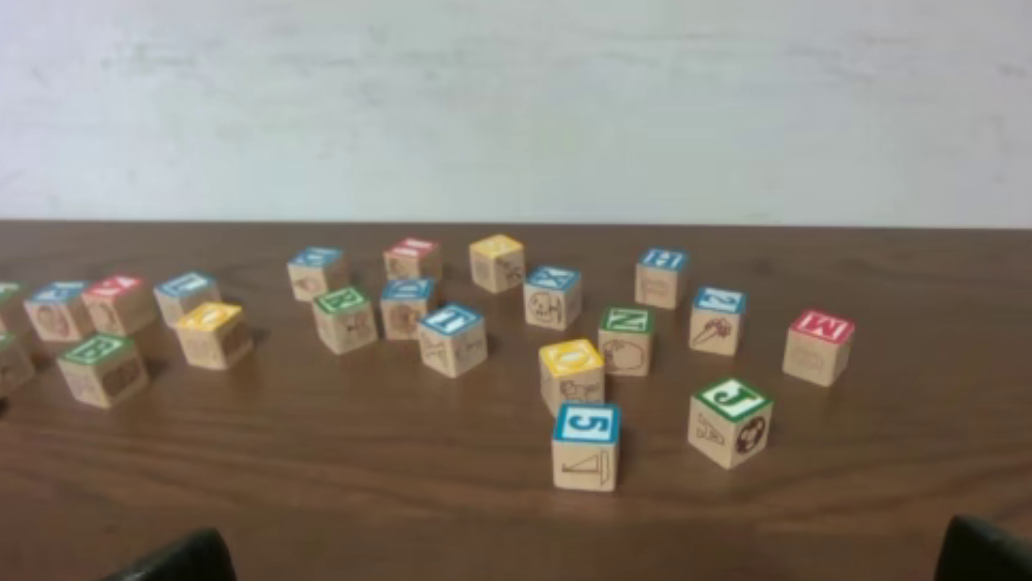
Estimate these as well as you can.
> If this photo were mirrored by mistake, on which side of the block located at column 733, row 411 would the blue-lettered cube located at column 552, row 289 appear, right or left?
right
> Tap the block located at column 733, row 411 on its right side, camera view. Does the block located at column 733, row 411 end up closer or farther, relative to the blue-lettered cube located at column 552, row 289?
closer
